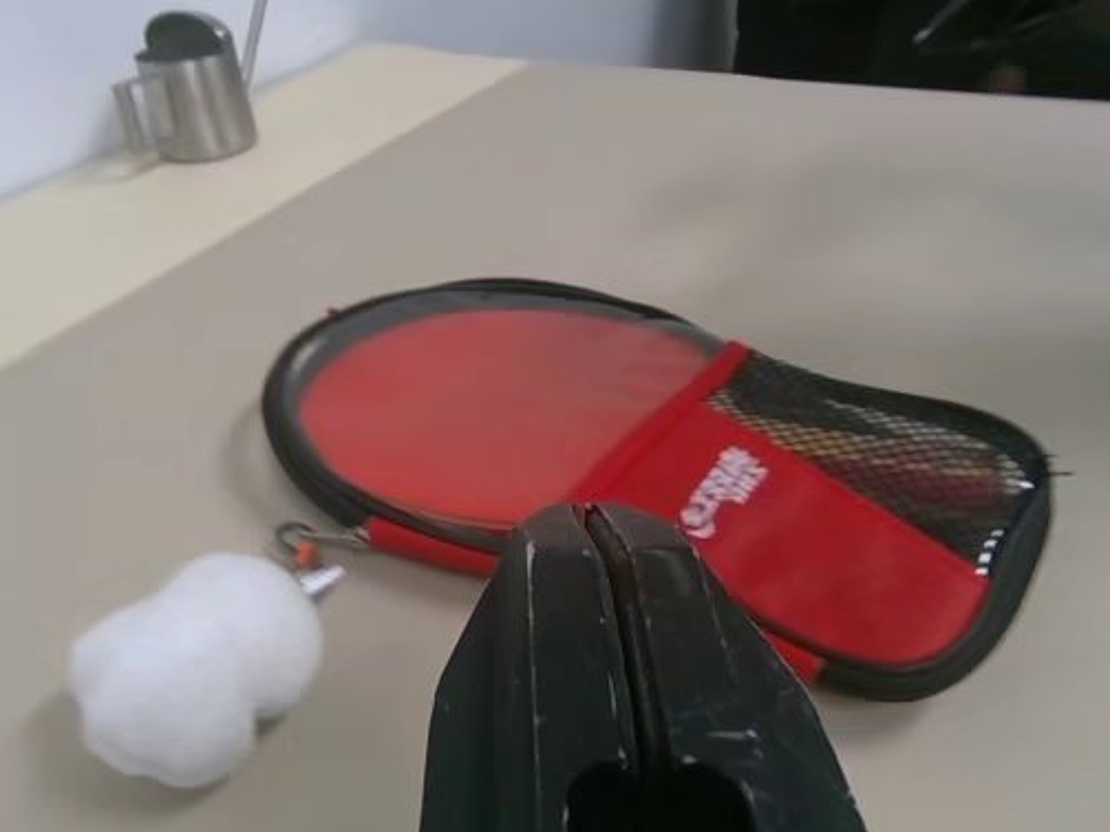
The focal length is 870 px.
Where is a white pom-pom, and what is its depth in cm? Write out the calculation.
Pixel: (175, 676)
Edges: (151, 596), (248, 751)
Size in the image = √((248 − 151)² + (751 − 596)²) = 183 px
Physical size ≈ 5.0 cm
Depth = focal length × physical size / size in the image = 870 × 5.0 / 183 = 23.8 cm
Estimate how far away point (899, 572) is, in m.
0.248
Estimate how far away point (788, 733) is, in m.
0.063
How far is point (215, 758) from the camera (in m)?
0.227
